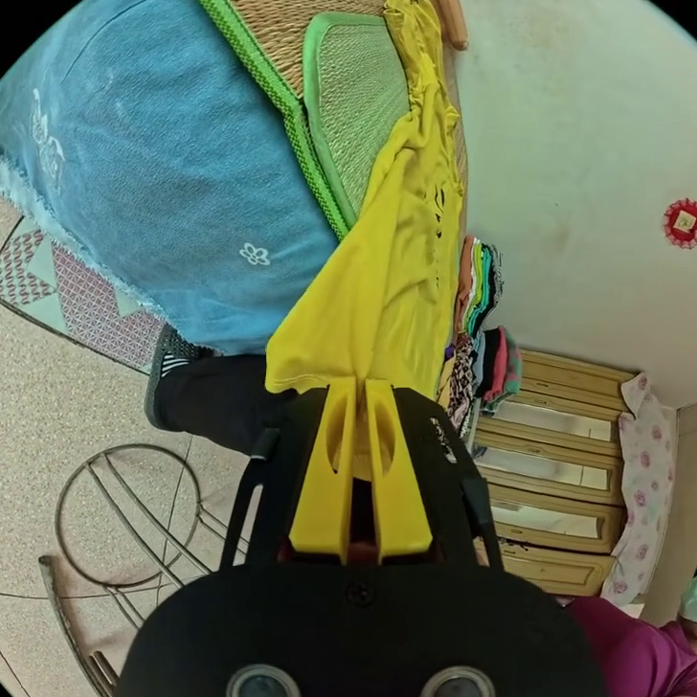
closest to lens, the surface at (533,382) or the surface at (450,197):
The surface at (450,197)
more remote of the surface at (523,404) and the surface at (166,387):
The surface at (523,404)
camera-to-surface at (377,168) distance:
207 mm
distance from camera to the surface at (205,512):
756 mm
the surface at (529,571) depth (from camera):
1237 mm
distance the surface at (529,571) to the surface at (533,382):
1505 mm
